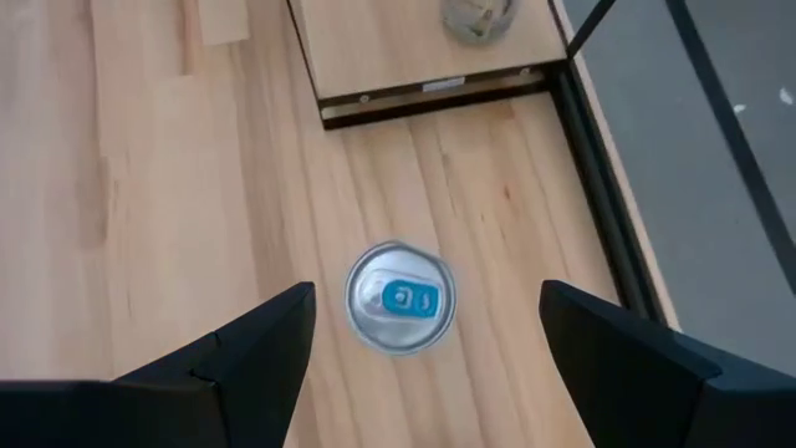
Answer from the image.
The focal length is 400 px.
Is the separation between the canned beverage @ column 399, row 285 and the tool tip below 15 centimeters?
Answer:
Yes.
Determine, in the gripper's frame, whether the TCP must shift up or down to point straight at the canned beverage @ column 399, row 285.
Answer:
Down.
